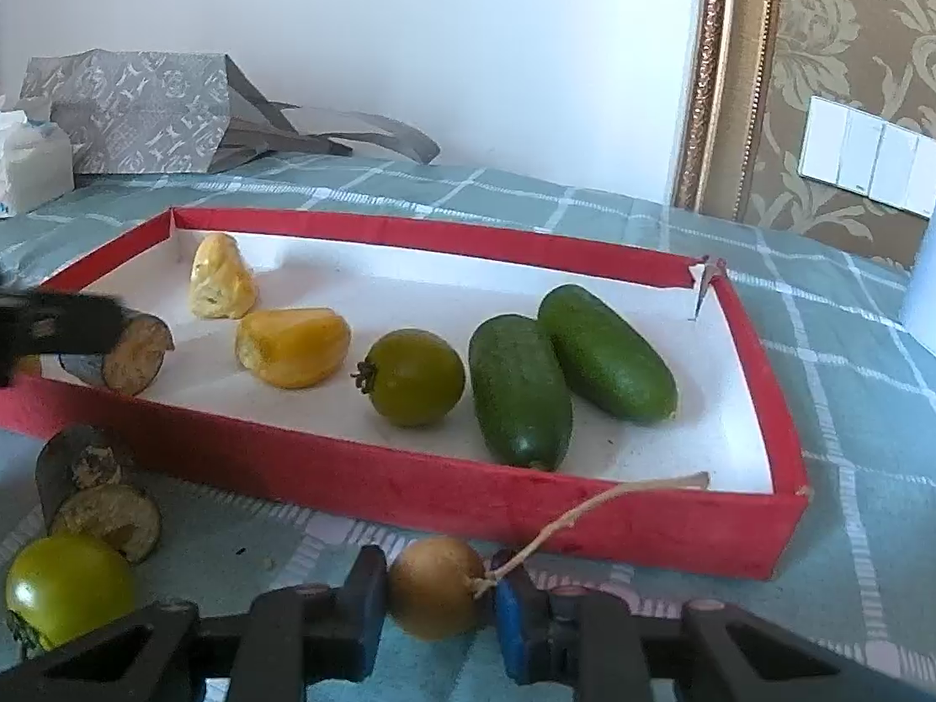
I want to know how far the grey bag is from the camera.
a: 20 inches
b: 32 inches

a

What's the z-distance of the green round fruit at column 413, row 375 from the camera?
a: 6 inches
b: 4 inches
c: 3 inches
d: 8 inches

d

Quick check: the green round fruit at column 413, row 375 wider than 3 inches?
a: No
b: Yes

a

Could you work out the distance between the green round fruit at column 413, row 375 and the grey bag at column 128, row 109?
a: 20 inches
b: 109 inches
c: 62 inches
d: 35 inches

a

